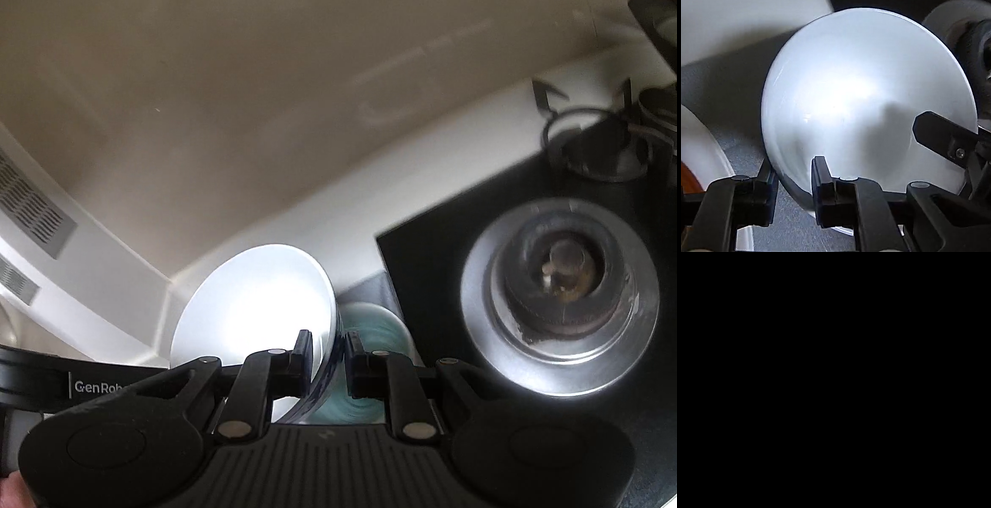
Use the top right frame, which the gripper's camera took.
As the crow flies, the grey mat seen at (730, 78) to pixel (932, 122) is 20.4 centimeters.
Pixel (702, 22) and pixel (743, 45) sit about 5.4 centimeters from each other.
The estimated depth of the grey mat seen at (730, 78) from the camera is 29.4 centimeters.
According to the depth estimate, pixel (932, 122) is 16.5 centimeters from the camera.
